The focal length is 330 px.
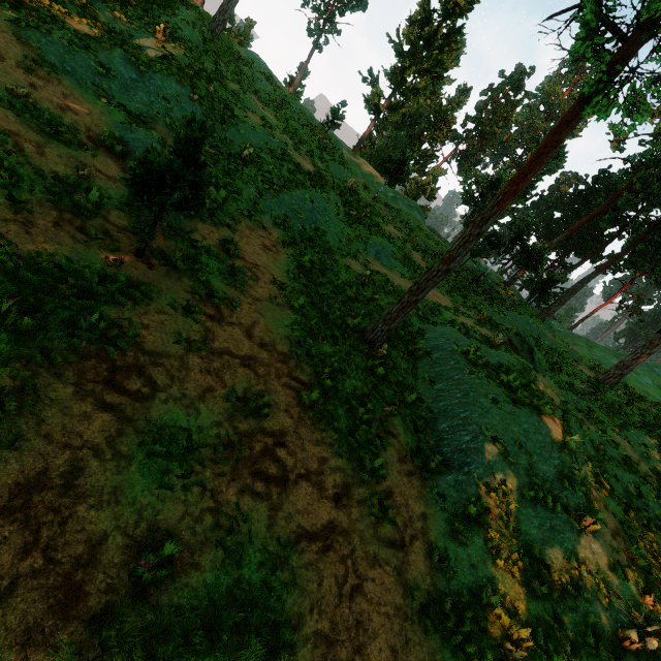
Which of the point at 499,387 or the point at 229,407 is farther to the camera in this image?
the point at 499,387

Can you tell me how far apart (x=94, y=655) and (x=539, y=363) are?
21.9m

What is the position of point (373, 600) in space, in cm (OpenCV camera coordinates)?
(77, 482, 590)

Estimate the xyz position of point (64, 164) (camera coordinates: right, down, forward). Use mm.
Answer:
(-6834, -4259, 8492)

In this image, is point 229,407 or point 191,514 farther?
point 229,407

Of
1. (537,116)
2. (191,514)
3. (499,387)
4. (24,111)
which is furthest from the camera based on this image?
(537,116)

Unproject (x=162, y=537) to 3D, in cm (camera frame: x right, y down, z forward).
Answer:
(-228, 281, 449)

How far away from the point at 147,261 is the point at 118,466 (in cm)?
529

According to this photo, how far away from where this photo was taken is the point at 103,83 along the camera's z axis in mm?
12070

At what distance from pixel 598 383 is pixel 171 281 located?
2691 cm

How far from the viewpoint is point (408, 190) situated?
5188 cm

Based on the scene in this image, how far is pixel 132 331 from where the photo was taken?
21.2 ft

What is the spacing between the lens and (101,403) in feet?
17.5

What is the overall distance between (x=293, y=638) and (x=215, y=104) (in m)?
20.9

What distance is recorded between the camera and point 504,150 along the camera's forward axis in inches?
2594

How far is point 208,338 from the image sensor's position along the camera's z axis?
7.87 metres

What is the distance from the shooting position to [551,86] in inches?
2330

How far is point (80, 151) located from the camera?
9.30 m

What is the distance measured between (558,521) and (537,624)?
2.83m

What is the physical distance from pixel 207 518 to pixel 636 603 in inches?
410

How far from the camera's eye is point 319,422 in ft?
27.1

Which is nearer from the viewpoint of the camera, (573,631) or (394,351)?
(573,631)

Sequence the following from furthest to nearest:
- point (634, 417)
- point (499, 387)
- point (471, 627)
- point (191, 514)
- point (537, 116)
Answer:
point (537, 116) → point (634, 417) → point (499, 387) → point (471, 627) → point (191, 514)
